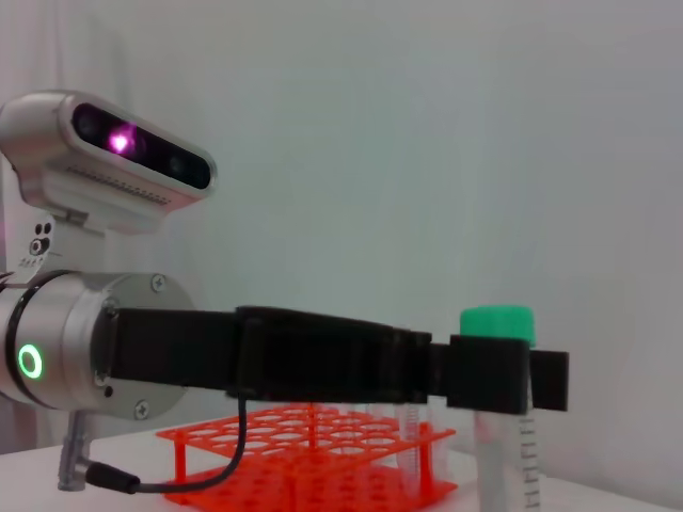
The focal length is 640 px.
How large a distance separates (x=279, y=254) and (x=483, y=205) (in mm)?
331

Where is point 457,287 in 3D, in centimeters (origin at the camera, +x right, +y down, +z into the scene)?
(11.0, 3.1, 65.7)

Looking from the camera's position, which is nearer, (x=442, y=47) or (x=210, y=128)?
(x=442, y=47)

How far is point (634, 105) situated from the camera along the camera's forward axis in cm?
52.0

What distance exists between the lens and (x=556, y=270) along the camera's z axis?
0.577 metres

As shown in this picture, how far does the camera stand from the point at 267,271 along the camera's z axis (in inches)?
34.99

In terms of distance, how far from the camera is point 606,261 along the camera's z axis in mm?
542

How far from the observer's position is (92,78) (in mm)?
1203

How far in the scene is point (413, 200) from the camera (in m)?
0.696

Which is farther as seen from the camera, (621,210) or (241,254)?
(241,254)

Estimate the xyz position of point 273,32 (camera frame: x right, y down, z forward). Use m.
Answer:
(-0.099, -0.298, 0.860)

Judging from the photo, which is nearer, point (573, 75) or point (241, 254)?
point (573, 75)

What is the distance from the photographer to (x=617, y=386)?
1.779ft

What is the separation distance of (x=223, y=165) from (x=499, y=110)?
0.475 m

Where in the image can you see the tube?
[502,459]

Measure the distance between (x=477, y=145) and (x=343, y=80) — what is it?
21.5 centimetres

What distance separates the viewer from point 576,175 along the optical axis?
1.830 ft

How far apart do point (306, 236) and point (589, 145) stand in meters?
0.385
